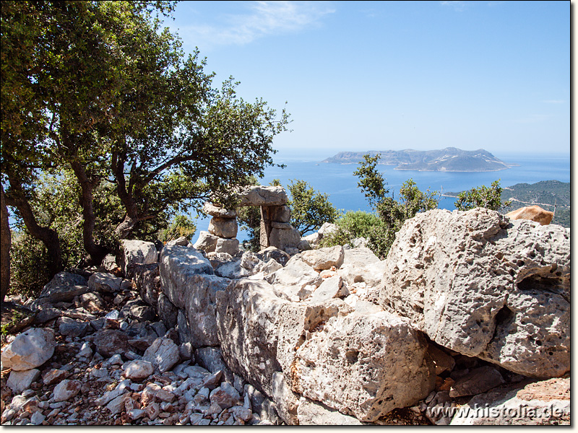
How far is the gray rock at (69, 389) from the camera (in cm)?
469.9
